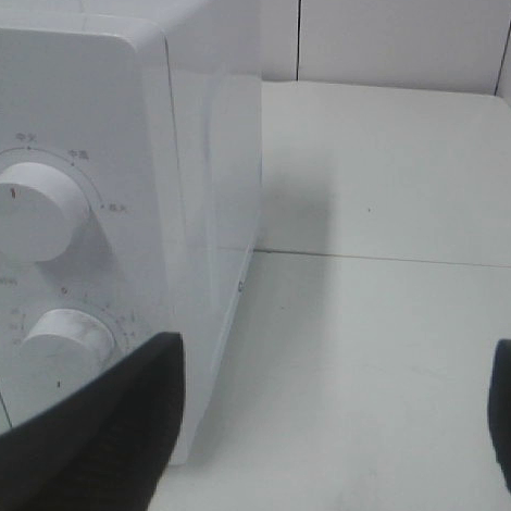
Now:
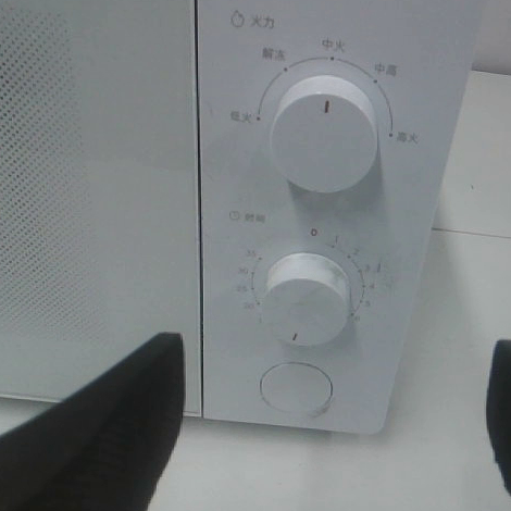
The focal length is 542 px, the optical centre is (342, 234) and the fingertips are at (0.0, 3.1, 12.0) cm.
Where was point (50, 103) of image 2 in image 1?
out of view
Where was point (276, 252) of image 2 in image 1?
[37, 309]
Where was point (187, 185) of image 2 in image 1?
out of view
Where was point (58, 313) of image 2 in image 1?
out of view
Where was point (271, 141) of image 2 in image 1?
out of view
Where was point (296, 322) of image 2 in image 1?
[55, 371]
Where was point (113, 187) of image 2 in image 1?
out of view
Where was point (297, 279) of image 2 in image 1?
[41, 335]
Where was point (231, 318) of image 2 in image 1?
[16, 367]
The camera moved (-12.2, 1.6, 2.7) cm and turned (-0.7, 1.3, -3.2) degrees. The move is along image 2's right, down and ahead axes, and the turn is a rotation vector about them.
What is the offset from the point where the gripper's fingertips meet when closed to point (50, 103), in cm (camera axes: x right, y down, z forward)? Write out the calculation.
In image 1: out of view, so can't triangulate
Estimated depth: about 19.8 cm
Right of the camera: about -10.5 cm
Down from the camera: about -4.7 cm
From the fingertips = (right, down, depth) - fingertips = (-10.5, -4.7, 19.8) - (0.0, 3.1, 12.0) = (-10.5, -7.8, 7.8) cm
Is that point where the fingertips would close? no
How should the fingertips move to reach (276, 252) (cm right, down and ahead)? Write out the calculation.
In image 1: (37, 309)
Lens distortion: small
With the camera's turn undone = (37, 309) rotated by (0.7, -1.3, 3.2) degrees = (17, 286)
Shift in x = 17 - 276 = -259 px
Pixels from centre = 17 - 342 = -325 px
Depth = (focal length * move right - pixels from centre * move ahead) / shift = (542 * (-12.2) - (-325) * 2.7) / (-259) = (-6612.4 - (-877.5)) / (-259) = -5734.9 / (-259) = 22.1 cm
Right of the camera = (x - centre x) * depth / focal length = (276 - 342) * 22.1 / 542 = -2.7 cm
Down from the camera = (y - centre y) * depth / focal length = (252 - 234) * 22.1 / 542 = 0.7 cm
From the fingertips = (right, down, depth) - fingertips = (-2.7, 0.7, 22.1) - (0.0, 3.1, 12.0) = (-2.7, -2.4, 10.1) cm
Is that point where the fingertips would close? no
